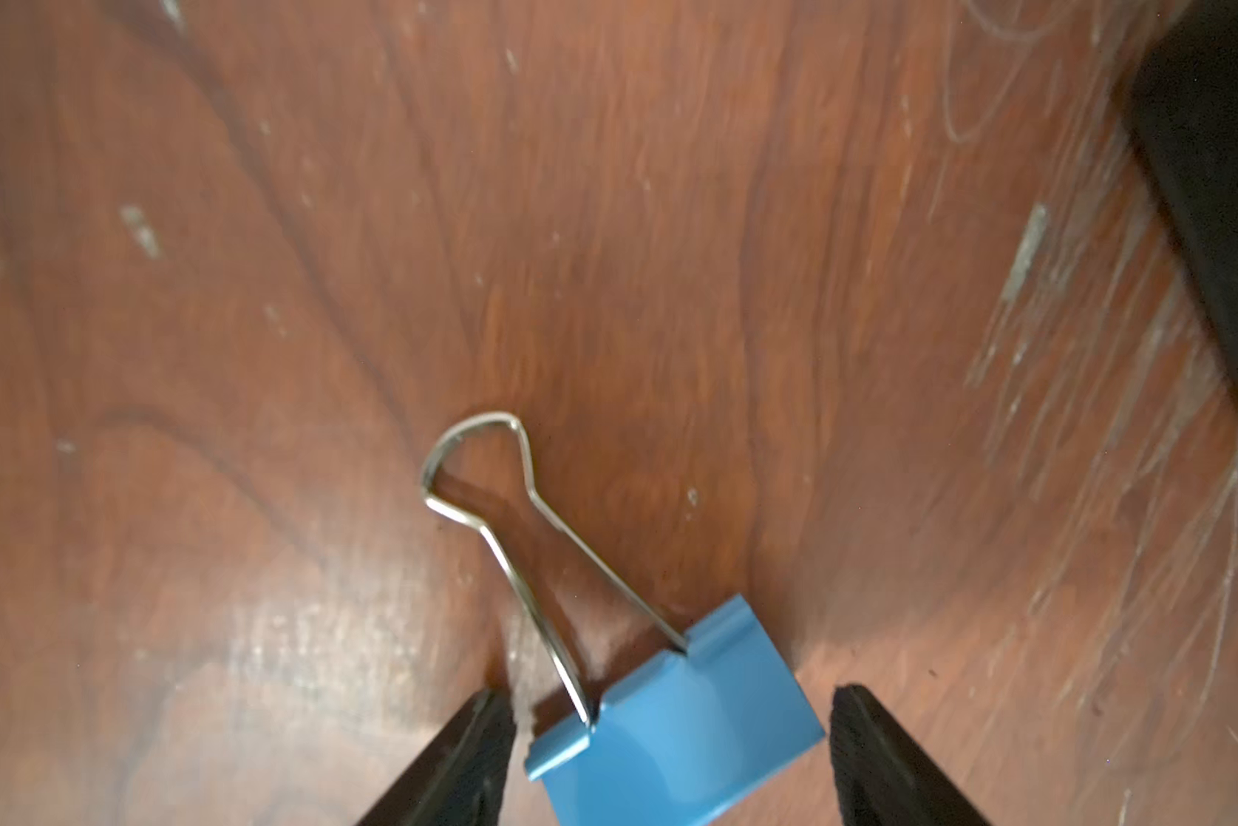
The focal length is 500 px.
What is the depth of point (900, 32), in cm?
7.9
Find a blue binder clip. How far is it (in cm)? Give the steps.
Position in the image: (644, 765)
Edges: (480, 414), (711, 821)
Size in pixels = √((711 - 480)² + (821 - 414)²) = 468 px
Real size ≈ 8.0 cm
Depth = focal length · real size / size in pixels = 500 · 8.0 / 468 = 8.5 cm
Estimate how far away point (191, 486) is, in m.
0.077
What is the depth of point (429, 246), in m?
0.074
